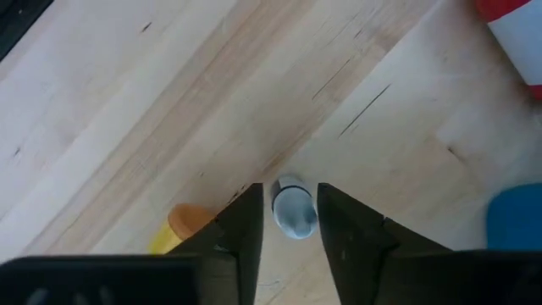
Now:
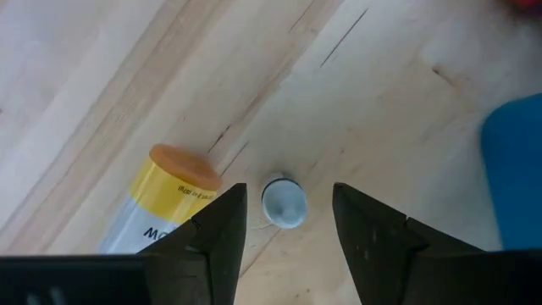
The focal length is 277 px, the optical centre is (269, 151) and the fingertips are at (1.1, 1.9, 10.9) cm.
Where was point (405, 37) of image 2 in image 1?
[423, 115]
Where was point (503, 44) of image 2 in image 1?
[517, 130]
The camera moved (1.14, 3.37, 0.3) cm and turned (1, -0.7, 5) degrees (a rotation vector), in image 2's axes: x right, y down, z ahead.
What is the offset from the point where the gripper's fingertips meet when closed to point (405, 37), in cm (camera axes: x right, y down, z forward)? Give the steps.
In image 1: (423, 115)
Lens distortion: small
Without the rotation = (423, 115) rotated by (-1, 0.7, -5) degrees = (424, 106)
Shift in y = 106 - 37 = 69 px
Pixels from centre = 106 - 151 = -45 px
Depth = (focal length * move down - pixels from centre * move ahead) / shift = (277 * 3.37 - (-45) * 0.3) / 69 = (933.49 - (-13.5)) / 69 = 946.99 / 69 = 13.7 cm
Right of the camera = (x - centre x) * depth / focal length = (405 - 269) * 13.7 / 277 = 6.7 cm
Down from the camera = (y - centre y) * depth / focal length = (37 - 151) * 13.7 / 277 = -5.6 cm
From the fingertips = (right, down, depth) - fingertips = (6.7, -5.6, 13.7) - (1.1, 1.9, 10.9) = (5.6, -7.5, 2.8) cm
Between the fingers? no
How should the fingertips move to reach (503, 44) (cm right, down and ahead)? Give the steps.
In image 1: (517, 130)
Lens distortion: small
Without the rotation = (517, 130) rotated by (-1, 0.7, -5) degrees = (520, 113)
Shift in y = 113 - 44 = 69 px
Pixels from centre = 113 - 151 = -38 px
Depth = (focal length * move down - pixels from centre * move ahead) / shift = (277 * 3.37 - (-38) * 0.3) / 69 = (933.49 - (-11.4)) / 69 = 944.89 / 69 = 13.7 cm
Right of the camera ≈ 11.7 cm
Down from the camera ≈ -5.4 cm
From the fingertips = (right, down, depth) - fingertips = (11.7, -5.4, 13.7) - (1.1, 1.9, 10.9) = (10.6, -7.3, 2.8) cm
Between the fingers? no
